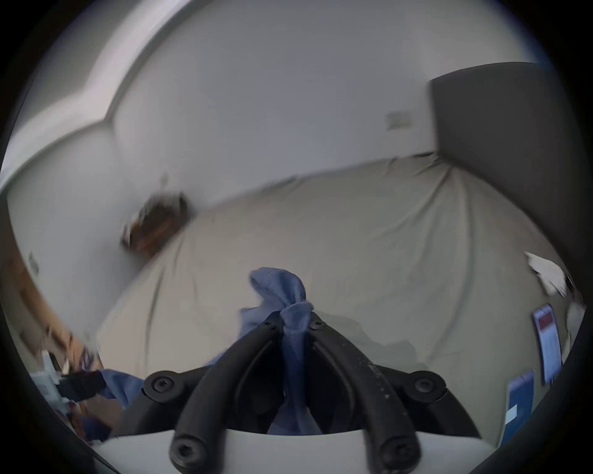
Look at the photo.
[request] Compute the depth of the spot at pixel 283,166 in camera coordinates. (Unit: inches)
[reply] 47.2
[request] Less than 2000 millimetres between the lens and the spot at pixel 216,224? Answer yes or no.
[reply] Yes.
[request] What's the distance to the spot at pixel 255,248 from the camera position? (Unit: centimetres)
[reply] 65.8
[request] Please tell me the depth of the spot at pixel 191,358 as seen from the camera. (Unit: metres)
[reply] 0.314
